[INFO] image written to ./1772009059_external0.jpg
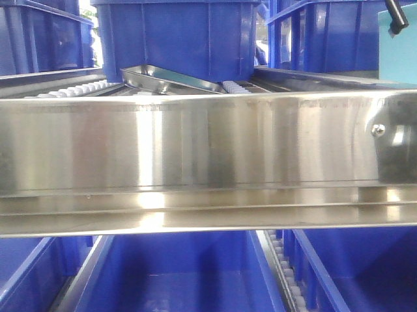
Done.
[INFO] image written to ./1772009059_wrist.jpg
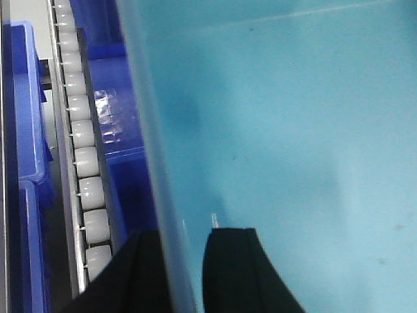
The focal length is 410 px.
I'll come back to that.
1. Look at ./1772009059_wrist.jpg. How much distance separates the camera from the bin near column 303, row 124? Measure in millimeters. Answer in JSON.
{"answer_mm": 213}
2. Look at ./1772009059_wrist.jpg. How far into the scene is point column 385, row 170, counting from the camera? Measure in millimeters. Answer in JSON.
{"answer_mm": 212}
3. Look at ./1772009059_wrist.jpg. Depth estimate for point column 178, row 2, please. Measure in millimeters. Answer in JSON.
{"answer_mm": 209}
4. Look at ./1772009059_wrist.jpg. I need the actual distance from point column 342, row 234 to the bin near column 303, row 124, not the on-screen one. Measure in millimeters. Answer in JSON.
{"answer_mm": 57}
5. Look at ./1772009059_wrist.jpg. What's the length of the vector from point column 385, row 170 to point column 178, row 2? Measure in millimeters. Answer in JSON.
{"answer_mm": 135}
